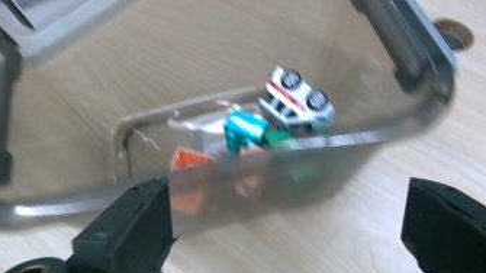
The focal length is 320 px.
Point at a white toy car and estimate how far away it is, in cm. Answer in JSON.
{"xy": [295, 105], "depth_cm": 25.4}
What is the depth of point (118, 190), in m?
0.12
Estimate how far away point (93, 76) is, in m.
0.33
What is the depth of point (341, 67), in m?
0.25
